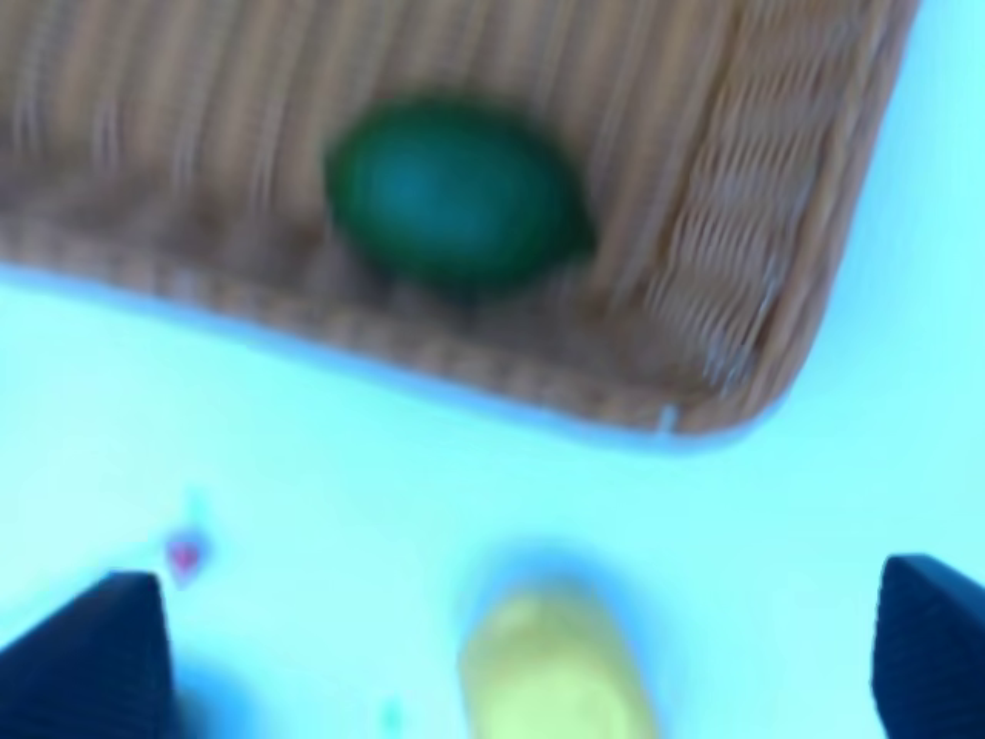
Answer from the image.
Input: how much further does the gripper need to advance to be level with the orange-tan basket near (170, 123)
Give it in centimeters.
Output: 20.5 centimeters
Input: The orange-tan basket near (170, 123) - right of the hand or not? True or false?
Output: false
